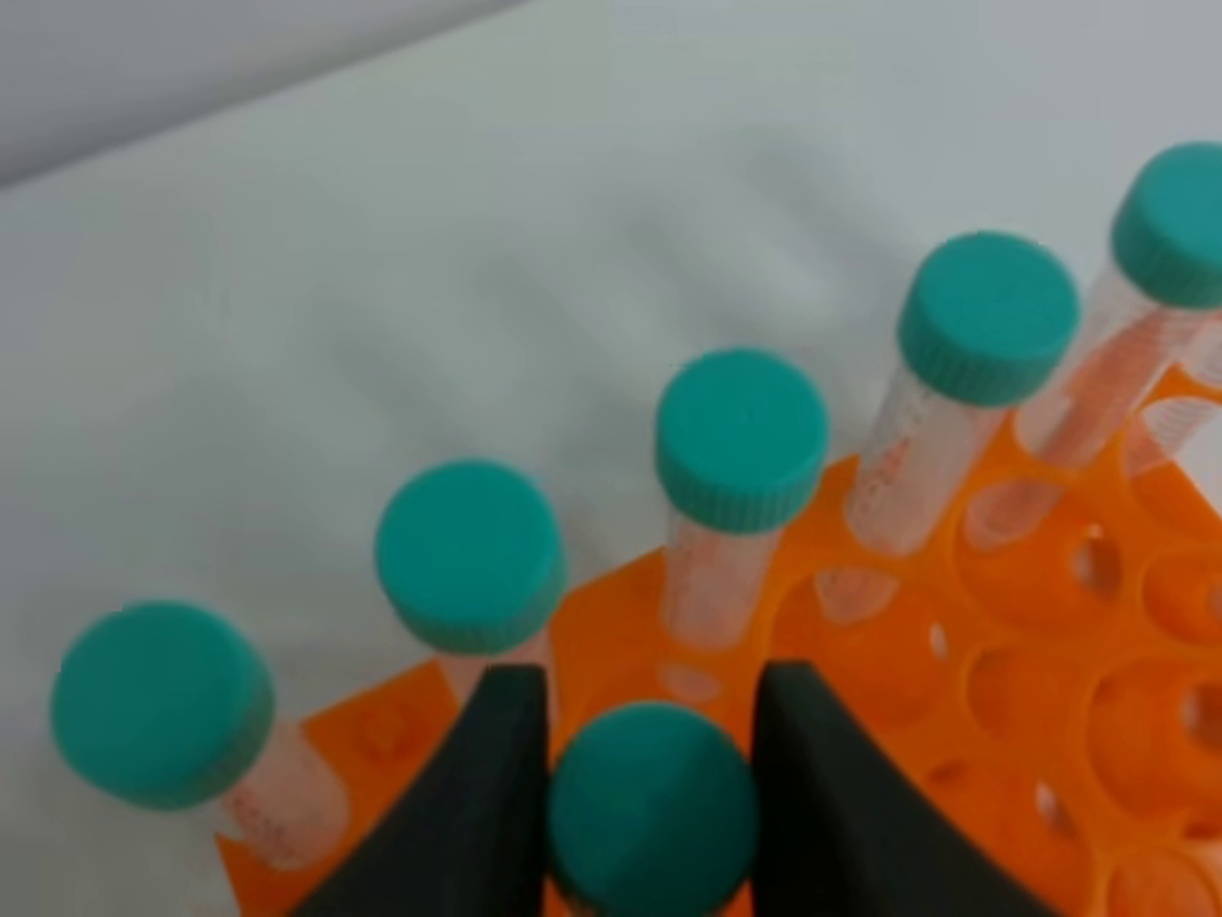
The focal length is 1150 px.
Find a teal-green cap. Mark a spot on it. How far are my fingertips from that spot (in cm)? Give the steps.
Where the fingertips would meet: at (650, 746), depth: about 12.4 cm
Teal-green cap: at (663, 822), depth: about 9.8 cm
Ahead = object depth - fingertip depth = 9.8 - 12.4 = -2.6 cm
Right of the fingertips: about 0.0 cm
Down from the fingertips: about 0.0 cm
Total distance = sqrt(ahead^2 + right^2 + down^2) = sqrt((-2.6)^2 + 0.0^2 + 0.0^2) = 2.6 cm
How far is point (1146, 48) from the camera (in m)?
0.33
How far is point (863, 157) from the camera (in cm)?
31.4
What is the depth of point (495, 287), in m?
0.29
